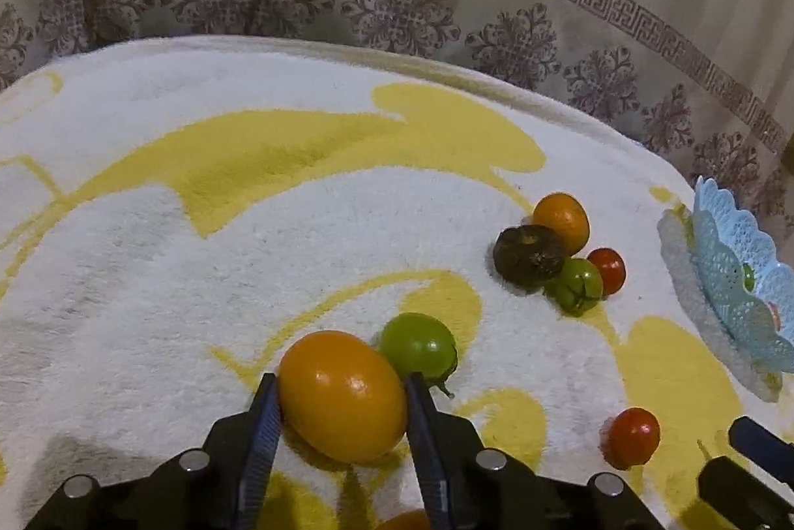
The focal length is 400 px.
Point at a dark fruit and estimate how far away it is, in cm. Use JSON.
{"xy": [529, 255], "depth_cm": 18.6}
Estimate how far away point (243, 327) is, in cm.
14.9
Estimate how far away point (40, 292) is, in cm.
13.3
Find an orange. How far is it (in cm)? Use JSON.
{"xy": [341, 393], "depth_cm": 10.6}
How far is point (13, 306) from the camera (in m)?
0.126
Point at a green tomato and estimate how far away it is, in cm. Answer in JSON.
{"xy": [413, 341], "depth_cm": 13.9}
